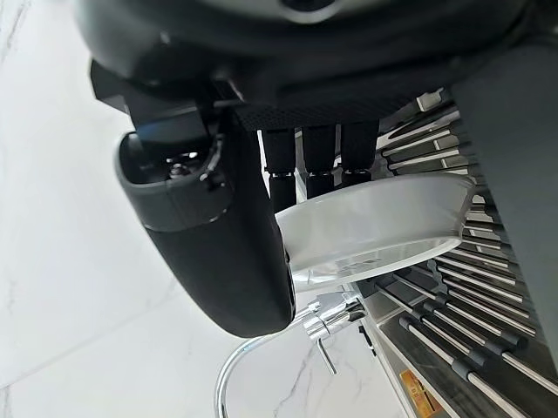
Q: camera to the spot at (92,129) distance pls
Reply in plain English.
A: About 504 mm from the camera.
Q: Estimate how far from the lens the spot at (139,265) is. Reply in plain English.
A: Around 525 mm.
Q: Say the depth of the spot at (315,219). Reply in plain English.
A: 124 mm or so.
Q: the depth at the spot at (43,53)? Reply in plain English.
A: Maybe 491 mm.
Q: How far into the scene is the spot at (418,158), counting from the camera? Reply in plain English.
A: About 211 mm from the camera.
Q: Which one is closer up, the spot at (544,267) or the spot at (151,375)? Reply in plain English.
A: The spot at (544,267) is closest.
